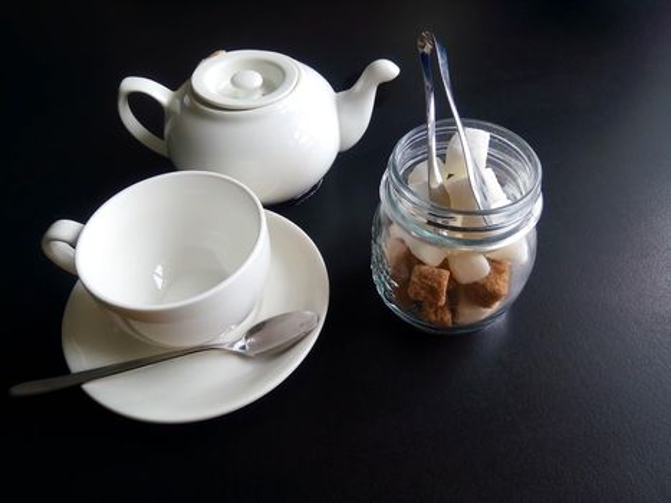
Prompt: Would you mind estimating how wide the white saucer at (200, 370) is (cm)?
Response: Best guess: 12.6 cm.

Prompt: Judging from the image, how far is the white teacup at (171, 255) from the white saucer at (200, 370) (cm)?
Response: It's about 8.8 cm.

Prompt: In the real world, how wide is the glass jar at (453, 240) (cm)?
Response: It's about 8.1 cm across.

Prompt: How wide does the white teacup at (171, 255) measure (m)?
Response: Maybe 0.088 m.

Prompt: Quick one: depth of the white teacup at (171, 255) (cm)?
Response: The depth is 47.4 cm.

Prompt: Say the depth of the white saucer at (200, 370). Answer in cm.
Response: Roughly 41.1 cm.

